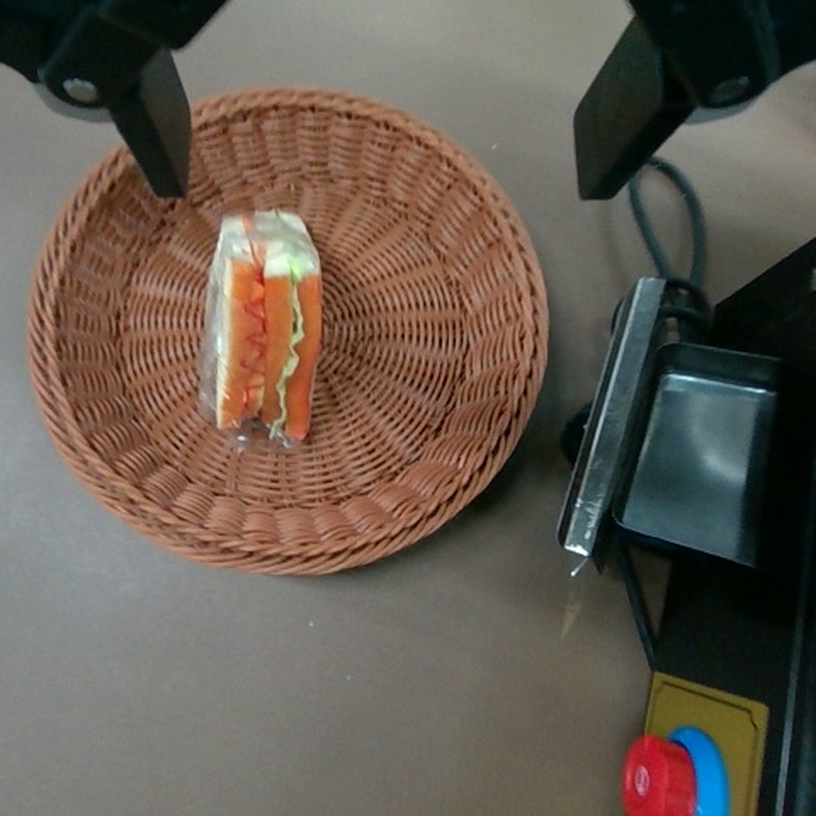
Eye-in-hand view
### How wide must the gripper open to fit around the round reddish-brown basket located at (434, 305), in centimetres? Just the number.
29

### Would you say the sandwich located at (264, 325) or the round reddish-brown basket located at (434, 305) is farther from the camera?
round reddish-brown basket

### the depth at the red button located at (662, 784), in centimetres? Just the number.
29

